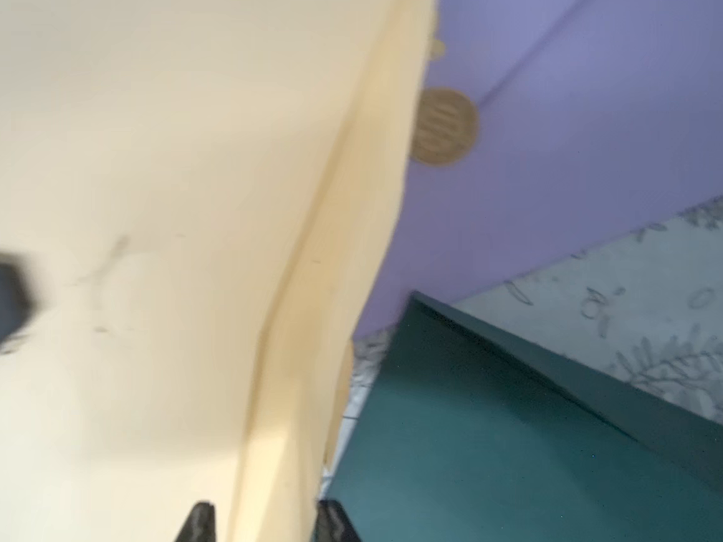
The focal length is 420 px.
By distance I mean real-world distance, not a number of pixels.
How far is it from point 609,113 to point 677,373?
0.08m

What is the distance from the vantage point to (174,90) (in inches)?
4.16

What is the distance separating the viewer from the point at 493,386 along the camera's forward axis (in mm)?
160

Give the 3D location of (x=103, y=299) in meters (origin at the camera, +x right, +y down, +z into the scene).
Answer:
(-0.071, 0.007, 0.103)

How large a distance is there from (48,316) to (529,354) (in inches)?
6.06

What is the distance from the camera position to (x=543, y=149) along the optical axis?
0.536ft

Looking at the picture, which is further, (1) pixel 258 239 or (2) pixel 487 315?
(2) pixel 487 315

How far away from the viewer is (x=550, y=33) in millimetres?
165

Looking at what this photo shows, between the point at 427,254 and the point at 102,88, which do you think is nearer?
the point at 102,88

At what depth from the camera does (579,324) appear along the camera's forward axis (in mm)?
162

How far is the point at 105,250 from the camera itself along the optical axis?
102 millimetres

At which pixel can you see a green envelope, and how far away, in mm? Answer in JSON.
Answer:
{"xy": [546, 463], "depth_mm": 159}

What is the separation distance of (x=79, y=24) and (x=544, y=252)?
0.16 meters

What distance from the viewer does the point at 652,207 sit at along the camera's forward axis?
162 millimetres

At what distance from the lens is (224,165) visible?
113mm

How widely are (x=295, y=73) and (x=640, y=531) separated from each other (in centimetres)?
17.3

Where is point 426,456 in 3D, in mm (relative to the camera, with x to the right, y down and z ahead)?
(21, 63, 161)
